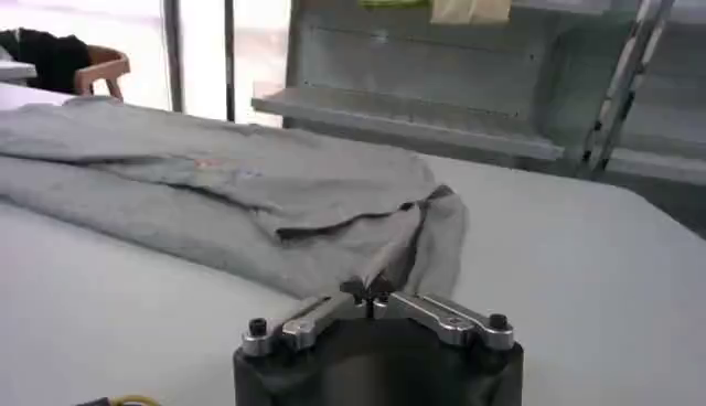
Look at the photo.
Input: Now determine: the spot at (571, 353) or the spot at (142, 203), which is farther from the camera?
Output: The spot at (142, 203) is further away.
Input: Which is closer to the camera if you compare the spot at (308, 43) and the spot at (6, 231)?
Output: The spot at (6, 231) is nearer the lens.
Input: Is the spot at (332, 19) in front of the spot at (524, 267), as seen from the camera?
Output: No.
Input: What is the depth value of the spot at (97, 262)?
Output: Roughly 22.3 centimeters.
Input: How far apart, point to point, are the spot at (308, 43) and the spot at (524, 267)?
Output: Around 130.9 centimeters.
